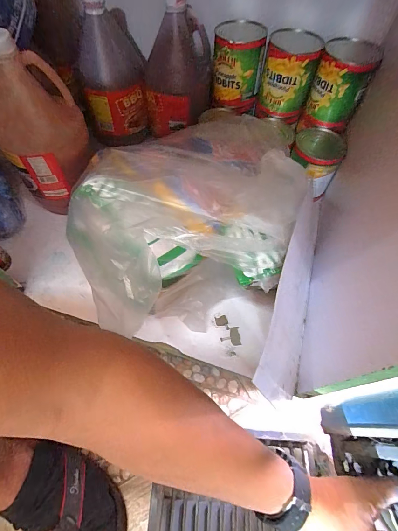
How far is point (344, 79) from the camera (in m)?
0.49
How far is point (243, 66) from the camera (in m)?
0.51
